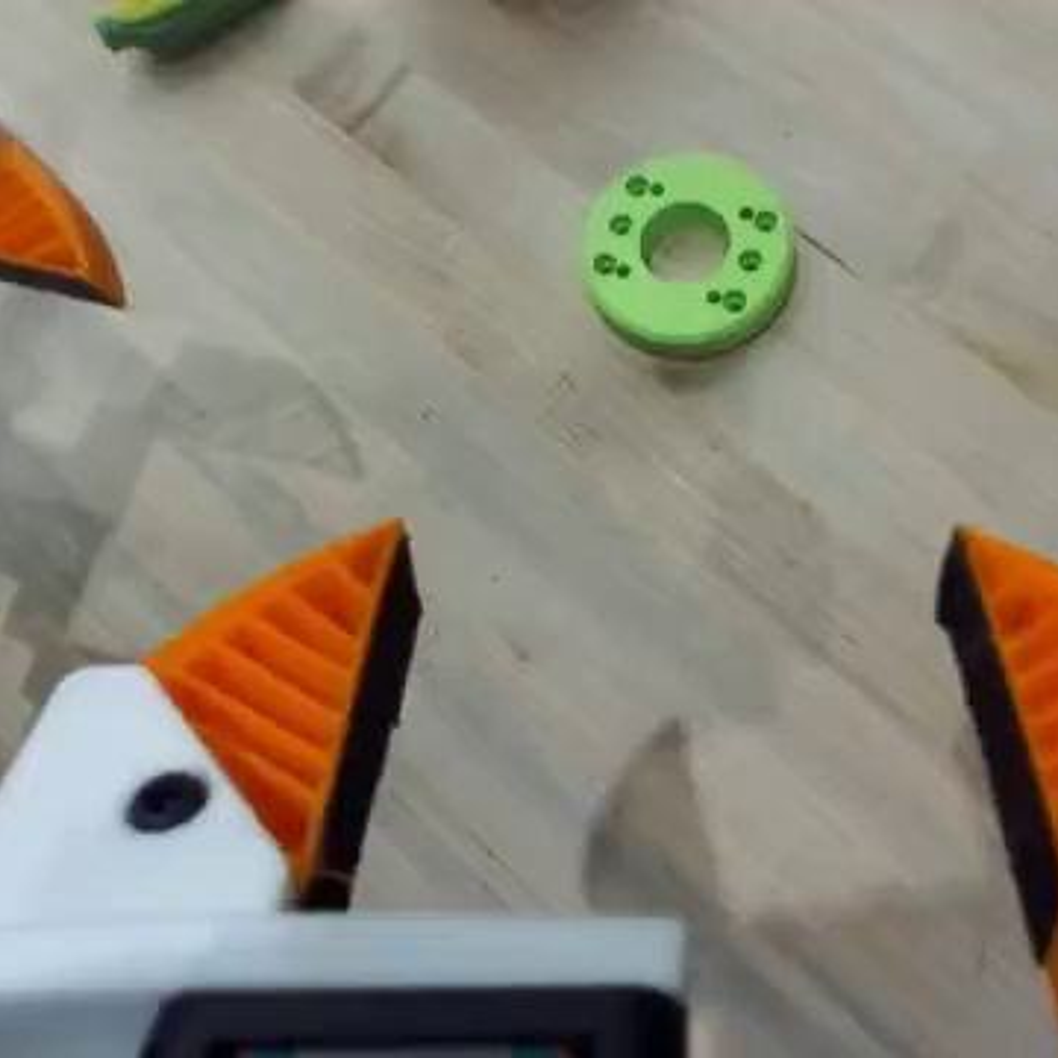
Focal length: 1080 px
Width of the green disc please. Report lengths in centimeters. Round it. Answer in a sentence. Width-wise, the green disc comes in at 9cm.
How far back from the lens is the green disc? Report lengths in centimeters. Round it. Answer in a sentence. The camera sees the green disc at a depth of 44cm.
